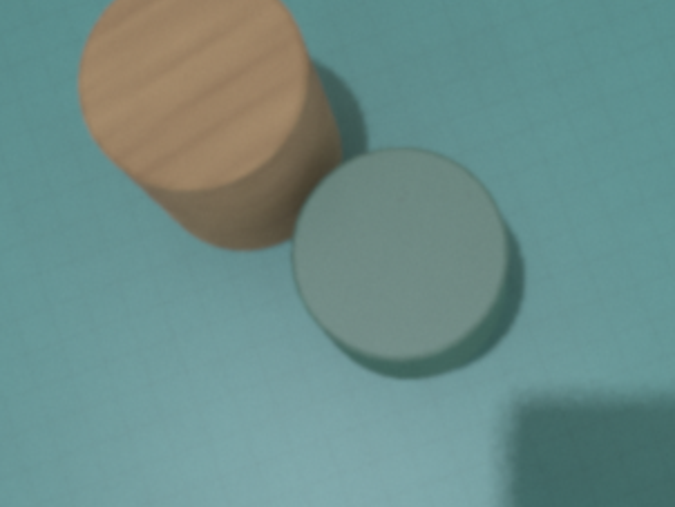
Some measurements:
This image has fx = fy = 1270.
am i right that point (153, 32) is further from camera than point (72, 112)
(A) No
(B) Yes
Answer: A
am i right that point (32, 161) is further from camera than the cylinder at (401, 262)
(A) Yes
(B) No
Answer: A
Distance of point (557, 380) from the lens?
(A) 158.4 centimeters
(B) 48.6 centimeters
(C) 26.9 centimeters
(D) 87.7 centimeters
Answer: C
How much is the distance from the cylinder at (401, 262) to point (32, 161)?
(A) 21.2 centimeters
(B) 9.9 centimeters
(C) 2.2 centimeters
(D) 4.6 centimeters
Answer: B
